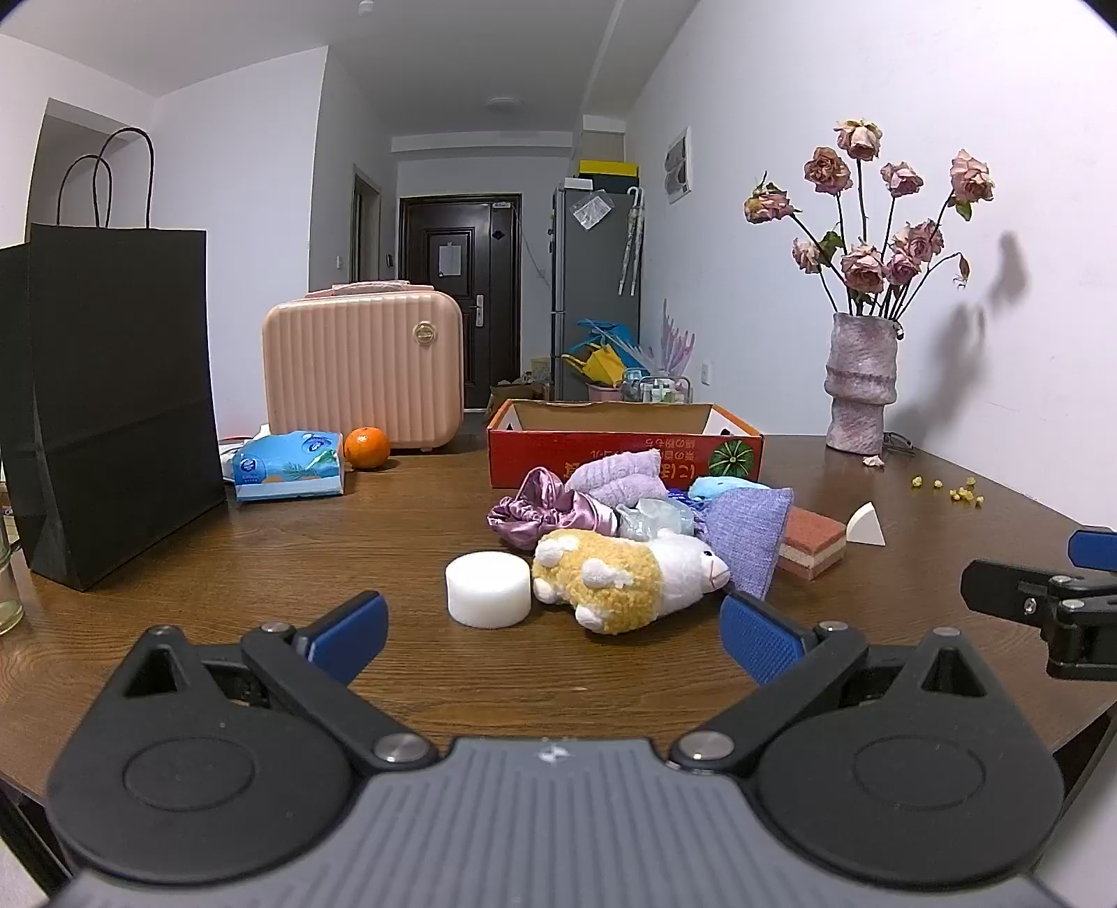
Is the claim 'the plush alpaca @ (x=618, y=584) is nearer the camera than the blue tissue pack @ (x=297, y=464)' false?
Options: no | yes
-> no
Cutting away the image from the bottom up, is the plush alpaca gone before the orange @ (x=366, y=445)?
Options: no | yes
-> yes
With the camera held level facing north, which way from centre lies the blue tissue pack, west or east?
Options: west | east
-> west
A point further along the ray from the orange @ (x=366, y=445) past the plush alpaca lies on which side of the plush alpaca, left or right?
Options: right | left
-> right
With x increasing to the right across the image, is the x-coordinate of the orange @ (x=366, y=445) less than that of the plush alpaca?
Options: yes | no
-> yes
